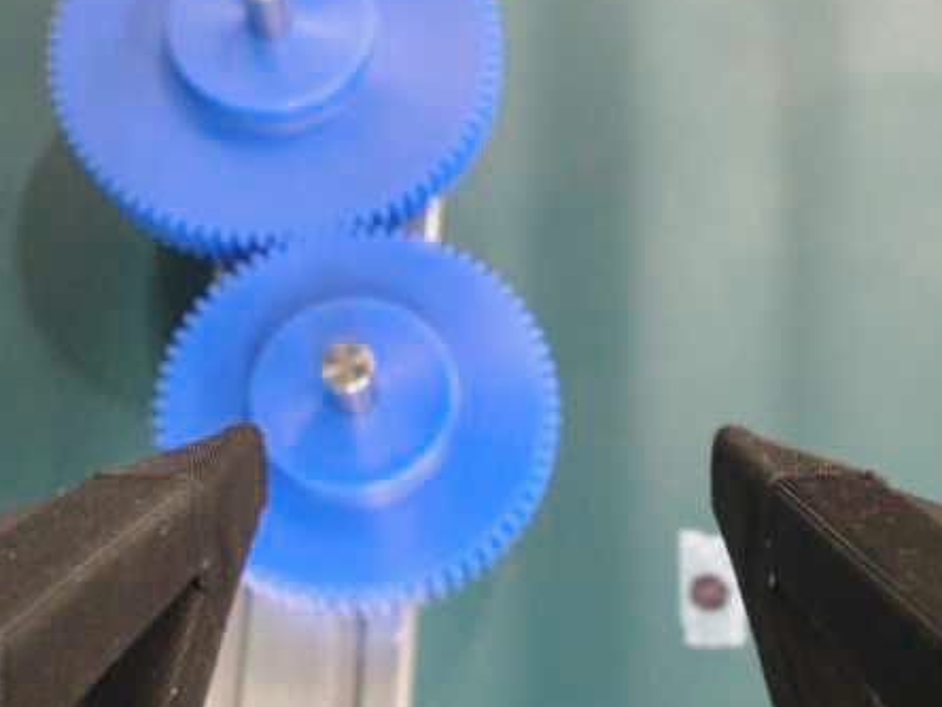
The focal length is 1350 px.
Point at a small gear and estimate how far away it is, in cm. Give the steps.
Pixel: (274, 73)
Edges: (51, 80), (499, 80)
Size in pixels = 499 - 51 = 448 px
Physical size: about 11.9 cm
Depth = focal length * physical size / size in pixels = 1350 * 11.9 / 448 = 35.9 cm
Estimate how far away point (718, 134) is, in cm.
42.1
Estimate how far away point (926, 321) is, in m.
0.396
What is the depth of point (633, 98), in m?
0.424
